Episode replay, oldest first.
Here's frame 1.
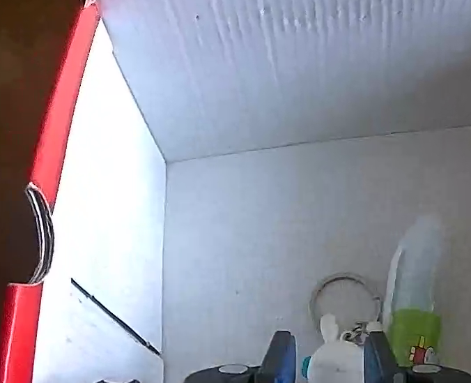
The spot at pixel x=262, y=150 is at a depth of 25.8 centimeters.
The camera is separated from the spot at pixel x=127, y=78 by 22.0 centimeters.
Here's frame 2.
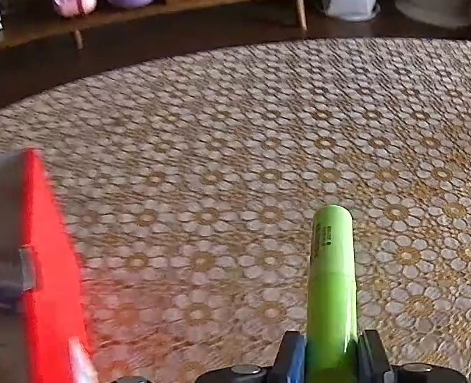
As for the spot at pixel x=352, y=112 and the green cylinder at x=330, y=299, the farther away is the spot at pixel x=352, y=112.
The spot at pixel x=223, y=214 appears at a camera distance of 40.3 centimeters.
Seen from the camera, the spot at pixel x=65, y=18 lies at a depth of 158.4 centimeters.
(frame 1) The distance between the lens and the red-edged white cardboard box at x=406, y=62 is 21.0 centimeters.
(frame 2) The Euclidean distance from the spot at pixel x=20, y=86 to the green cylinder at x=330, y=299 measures 169.5 centimeters.
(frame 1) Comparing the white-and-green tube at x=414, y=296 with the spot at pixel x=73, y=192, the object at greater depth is the white-and-green tube at x=414, y=296.
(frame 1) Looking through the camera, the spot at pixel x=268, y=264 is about 22.5 centimeters away.
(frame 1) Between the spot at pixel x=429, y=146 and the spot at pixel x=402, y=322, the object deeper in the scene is the spot at pixel x=429, y=146.
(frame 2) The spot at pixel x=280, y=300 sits 33.8 centimeters from the camera.
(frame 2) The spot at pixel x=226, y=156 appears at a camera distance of 45.8 centimeters.
